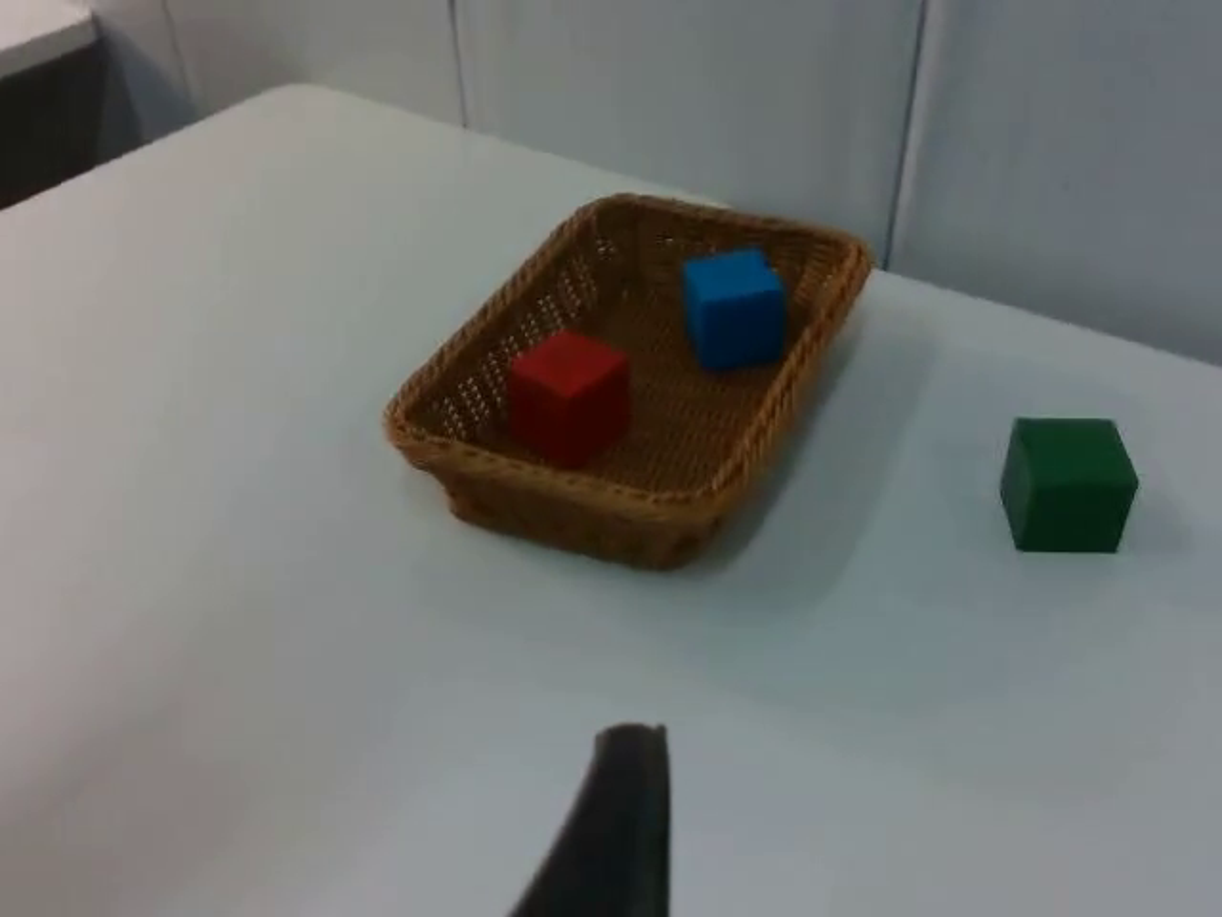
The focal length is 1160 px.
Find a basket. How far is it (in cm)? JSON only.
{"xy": [575, 518], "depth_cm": 57.2}
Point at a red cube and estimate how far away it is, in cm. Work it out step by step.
Location: (569, 396)
Edges: (508, 399), (629, 399)
Size in pixels = 629 - 508 = 121 px
Actual size ≈ 6.6 cm
Depth = focal length · actual size / size in pixels = 1160 · 6.6 / 121 = 63.3 cm
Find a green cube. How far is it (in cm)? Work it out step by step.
Location: (1068, 484)
Edges: (1001, 486), (1137, 486)
Size in pixels = 1137 - 1001 = 136 px
Actual size ≈ 6.9 cm
Depth = focal length · actual size / size in pixels = 1160 · 6.9 / 136 = 58.9 cm
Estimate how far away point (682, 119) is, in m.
0.874
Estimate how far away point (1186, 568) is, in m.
0.581
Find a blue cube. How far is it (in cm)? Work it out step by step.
Location: (736, 308)
Edges: (725, 253), (746, 367)
Size in pixels = √((746 - 725)² + (367 - 253)²) = 116 px
Actual size ≈ 7.0 cm
Depth = focal length · actual size / size in pixels = 1160 · 7.0 / 116 = 70.0 cm
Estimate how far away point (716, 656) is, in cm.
54.7
